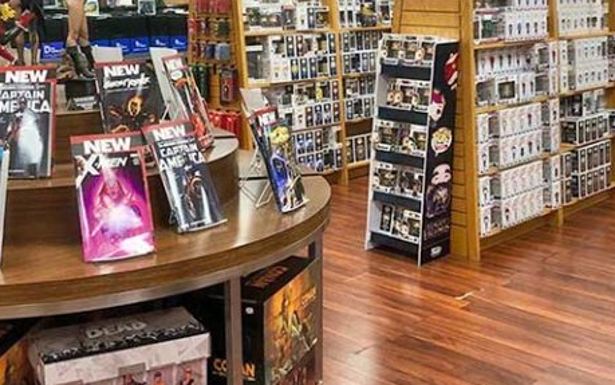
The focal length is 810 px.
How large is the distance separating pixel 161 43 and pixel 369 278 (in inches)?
196

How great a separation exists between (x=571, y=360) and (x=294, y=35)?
140 inches

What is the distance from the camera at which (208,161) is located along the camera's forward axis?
2.75m

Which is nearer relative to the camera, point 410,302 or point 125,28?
point 410,302

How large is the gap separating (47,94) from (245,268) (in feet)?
2.76

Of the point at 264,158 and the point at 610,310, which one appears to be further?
the point at 610,310

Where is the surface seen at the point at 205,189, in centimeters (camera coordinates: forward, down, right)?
(254, -1, -32)

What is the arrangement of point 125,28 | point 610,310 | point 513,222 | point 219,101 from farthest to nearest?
point 125,28
point 219,101
point 513,222
point 610,310

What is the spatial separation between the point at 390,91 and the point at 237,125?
1.31m

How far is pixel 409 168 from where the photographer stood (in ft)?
15.7

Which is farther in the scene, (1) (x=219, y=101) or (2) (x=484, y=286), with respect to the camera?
(1) (x=219, y=101)

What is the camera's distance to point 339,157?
6.91 m

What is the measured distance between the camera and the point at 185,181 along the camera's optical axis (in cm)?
249

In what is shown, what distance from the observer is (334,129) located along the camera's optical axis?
6825mm

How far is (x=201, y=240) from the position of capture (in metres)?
2.40

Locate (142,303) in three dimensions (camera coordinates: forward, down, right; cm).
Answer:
(276, 37, -55)

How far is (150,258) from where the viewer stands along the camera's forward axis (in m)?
2.26

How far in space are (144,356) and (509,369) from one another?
1839 millimetres

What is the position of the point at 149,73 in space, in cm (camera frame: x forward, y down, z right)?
(276, -41, -54)

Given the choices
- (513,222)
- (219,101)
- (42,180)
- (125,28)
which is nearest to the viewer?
(42,180)

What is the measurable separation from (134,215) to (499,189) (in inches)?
126

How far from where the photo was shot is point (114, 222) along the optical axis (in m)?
2.30

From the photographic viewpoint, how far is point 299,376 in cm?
297
